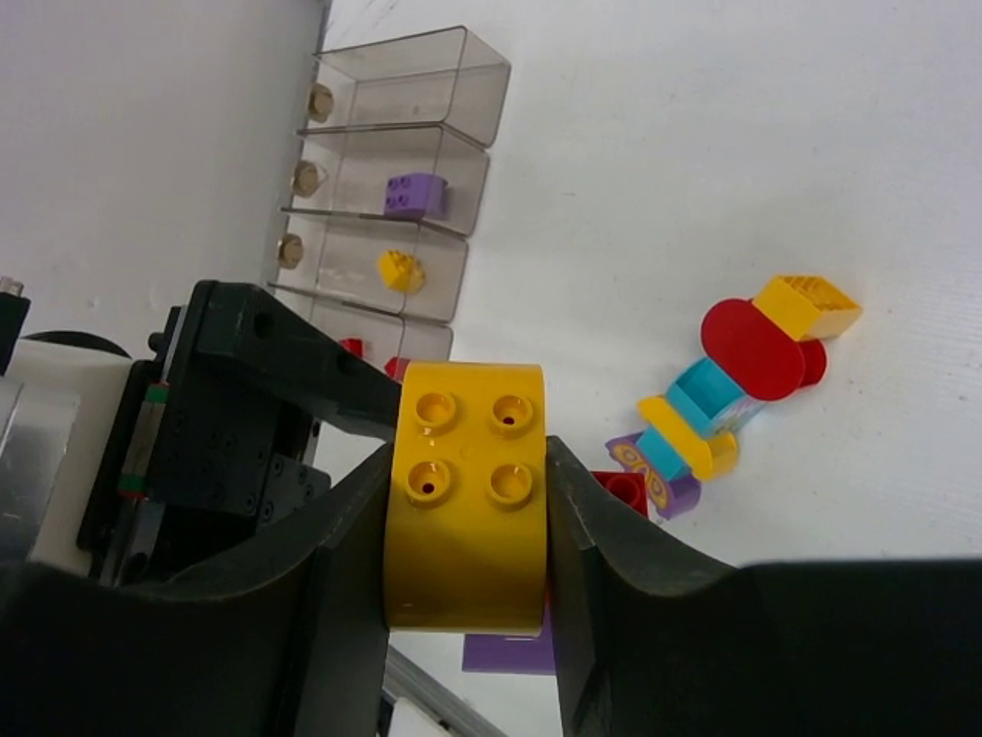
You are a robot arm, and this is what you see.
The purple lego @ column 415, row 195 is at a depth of 52.2 centimetres.
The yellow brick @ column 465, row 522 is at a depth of 11.8 centimetres.
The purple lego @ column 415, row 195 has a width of 3.9 centimetres.
